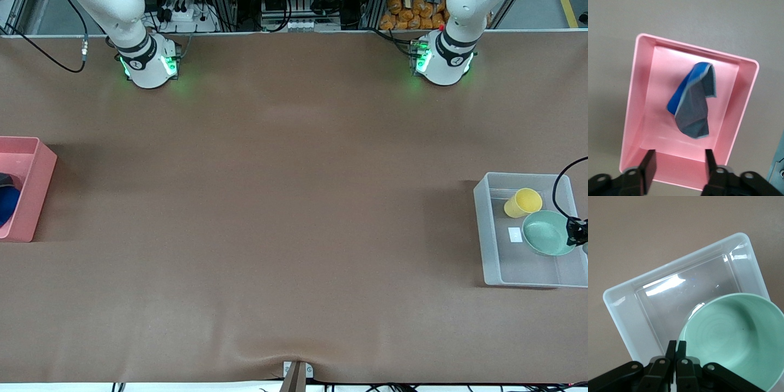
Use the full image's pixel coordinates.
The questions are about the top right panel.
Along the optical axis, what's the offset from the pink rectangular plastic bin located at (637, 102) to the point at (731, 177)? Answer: -26.7cm
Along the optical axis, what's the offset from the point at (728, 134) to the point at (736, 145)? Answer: 7.6cm
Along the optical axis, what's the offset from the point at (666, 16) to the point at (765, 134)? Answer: 5.8cm
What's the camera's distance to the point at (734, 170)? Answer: 47.2cm
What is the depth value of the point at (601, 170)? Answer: 50.0cm
